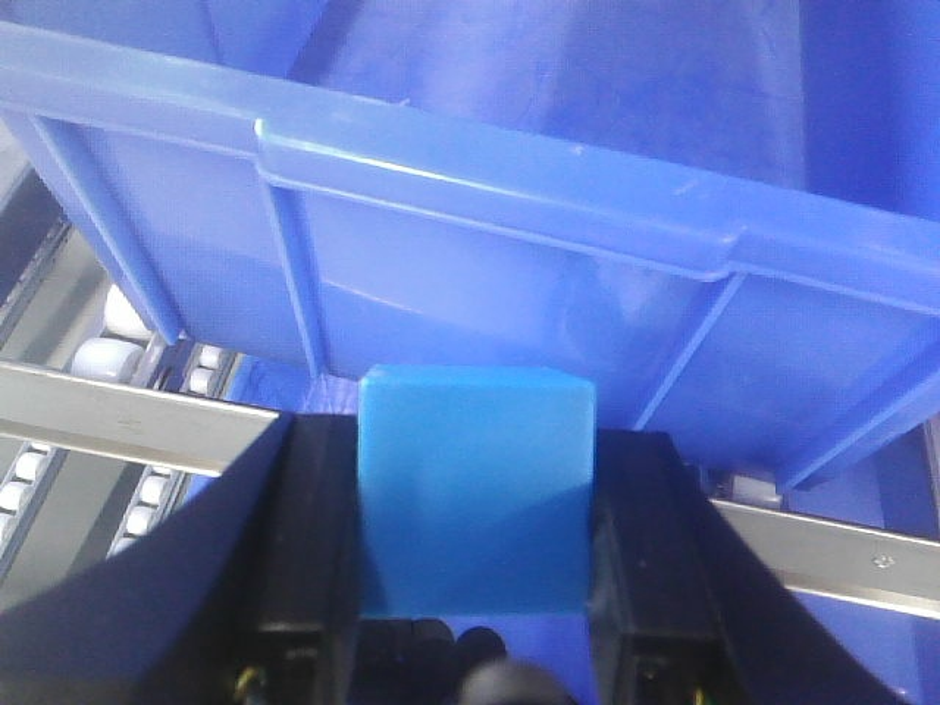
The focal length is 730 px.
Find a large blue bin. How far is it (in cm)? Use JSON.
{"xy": [667, 201], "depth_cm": 17.5}
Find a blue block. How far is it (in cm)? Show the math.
Position in the image: (478, 454)
Edges: (476, 367), (476, 613)
Size in the image = 613 - 367 = 246 px
Actual size ≈ 3.5 cm
Depth = focal length × actual size / size in the image = 730 × 3.5 / 246 = 10.4 cm
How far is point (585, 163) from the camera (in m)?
0.18
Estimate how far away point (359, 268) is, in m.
0.24
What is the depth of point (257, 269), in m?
0.26
